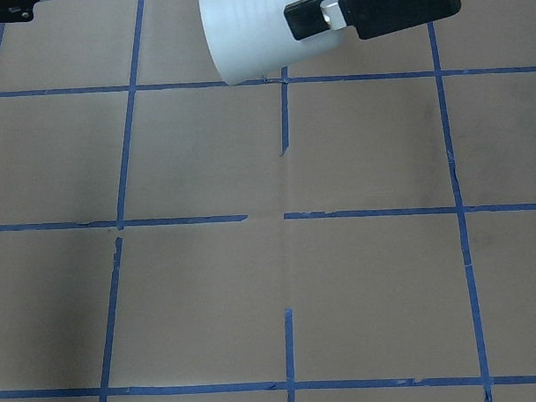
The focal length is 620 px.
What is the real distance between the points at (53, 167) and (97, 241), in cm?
15.0
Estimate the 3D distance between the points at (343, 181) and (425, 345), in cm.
26.2
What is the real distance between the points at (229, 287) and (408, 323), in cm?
24.4
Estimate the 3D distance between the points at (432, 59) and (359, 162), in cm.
22.7
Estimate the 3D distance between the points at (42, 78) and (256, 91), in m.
0.35
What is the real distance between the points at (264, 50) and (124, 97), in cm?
63.1
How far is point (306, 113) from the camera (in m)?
0.95
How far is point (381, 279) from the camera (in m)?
0.84
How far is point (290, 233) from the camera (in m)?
0.87
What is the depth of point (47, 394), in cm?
79.7
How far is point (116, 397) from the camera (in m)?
0.80
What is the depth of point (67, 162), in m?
0.94
